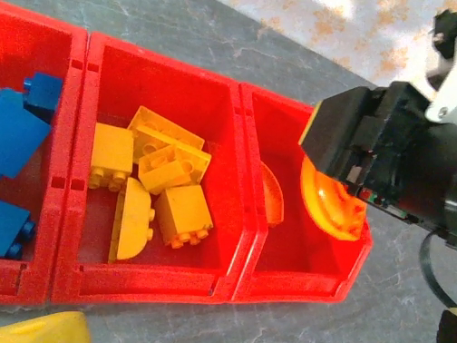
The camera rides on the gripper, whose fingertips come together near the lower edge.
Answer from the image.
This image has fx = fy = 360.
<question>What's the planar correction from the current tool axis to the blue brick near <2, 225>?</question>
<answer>You'd move 15.6 centimeters to the left and 3.6 centimeters down.</answer>
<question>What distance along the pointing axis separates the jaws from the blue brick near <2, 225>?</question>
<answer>About 11.2 centimeters along the axis.</answer>
